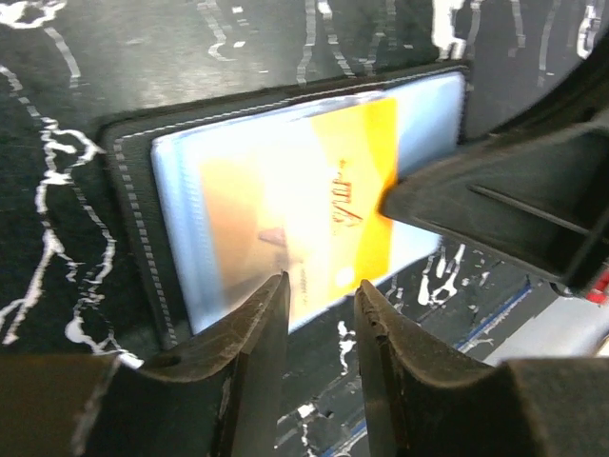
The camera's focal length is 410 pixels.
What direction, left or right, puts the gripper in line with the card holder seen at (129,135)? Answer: I'm going with left.
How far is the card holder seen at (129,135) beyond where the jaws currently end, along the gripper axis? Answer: The card holder seen at (129,135): 1.1 centimetres.
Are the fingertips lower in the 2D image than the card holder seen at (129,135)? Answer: Yes.
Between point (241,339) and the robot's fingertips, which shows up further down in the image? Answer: In the image, point (241,339) appears further down.
